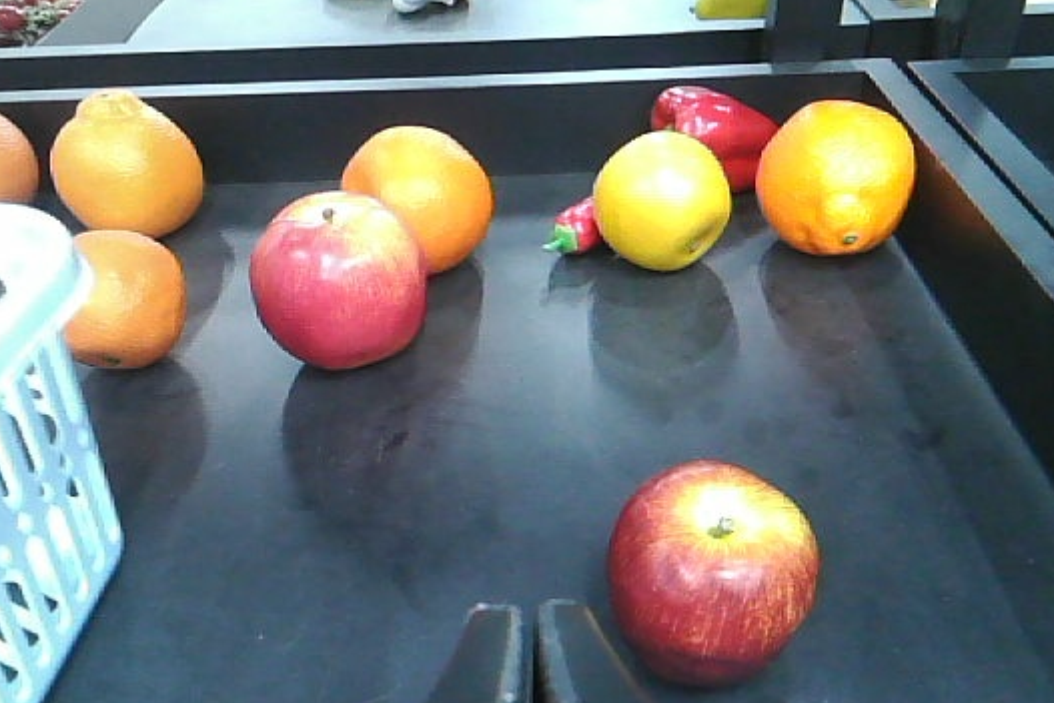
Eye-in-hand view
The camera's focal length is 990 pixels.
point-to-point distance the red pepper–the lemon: 0.14 meters
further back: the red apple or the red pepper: The red pepper
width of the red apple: 0.07 meters
